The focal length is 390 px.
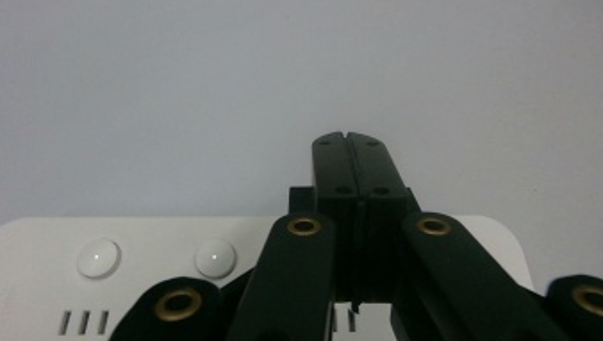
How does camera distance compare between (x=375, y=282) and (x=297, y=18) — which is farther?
(x=297, y=18)

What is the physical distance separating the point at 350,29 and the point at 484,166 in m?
0.123

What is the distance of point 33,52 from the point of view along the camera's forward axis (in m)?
0.248

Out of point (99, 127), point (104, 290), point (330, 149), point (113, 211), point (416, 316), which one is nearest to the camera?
point (416, 316)

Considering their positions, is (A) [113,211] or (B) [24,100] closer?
(A) [113,211]

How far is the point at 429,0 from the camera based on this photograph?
0.875ft

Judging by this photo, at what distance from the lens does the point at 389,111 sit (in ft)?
0.714

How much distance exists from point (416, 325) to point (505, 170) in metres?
0.155

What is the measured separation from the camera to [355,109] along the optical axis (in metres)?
0.218

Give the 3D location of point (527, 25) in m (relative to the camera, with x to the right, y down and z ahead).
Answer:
(0.150, -0.096, 0.253)

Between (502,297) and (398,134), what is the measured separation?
159 millimetres

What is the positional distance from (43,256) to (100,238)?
21 mm

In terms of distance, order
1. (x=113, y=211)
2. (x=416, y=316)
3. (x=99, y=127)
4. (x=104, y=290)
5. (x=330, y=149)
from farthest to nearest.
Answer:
(x=99, y=127) > (x=113, y=211) > (x=104, y=290) > (x=330, y=149) > (x=416, y=316)

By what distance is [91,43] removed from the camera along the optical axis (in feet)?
0.824

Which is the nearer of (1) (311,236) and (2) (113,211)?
(1) (311,236)

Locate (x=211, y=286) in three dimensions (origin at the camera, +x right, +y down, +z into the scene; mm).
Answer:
(-15, 19, 64)

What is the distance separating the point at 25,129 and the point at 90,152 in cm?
4.2

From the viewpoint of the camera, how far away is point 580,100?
21.9 centimetres

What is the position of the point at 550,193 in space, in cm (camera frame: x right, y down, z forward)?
(12.6, 1.2, 18.9)

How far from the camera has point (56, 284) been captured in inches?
5.42

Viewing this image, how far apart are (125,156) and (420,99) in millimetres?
164

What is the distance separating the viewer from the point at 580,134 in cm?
20.7

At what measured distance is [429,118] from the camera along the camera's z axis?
0.215m
